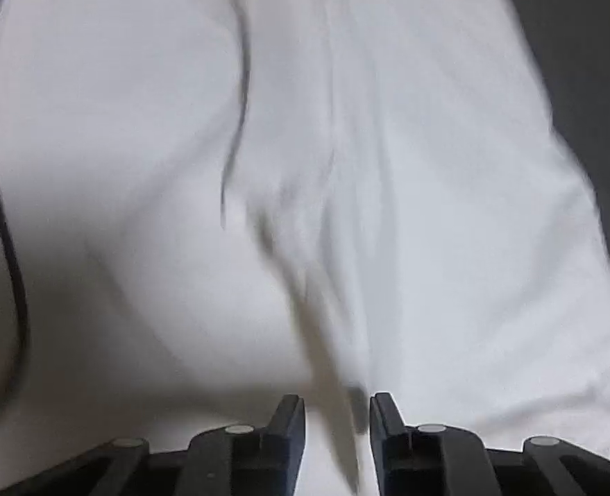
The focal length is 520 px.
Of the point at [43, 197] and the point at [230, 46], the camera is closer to the point at [43, 197].
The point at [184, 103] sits 20 centimeters from the camera.
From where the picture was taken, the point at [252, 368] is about 17 centimeters away.
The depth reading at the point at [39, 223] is 16 centimeters.
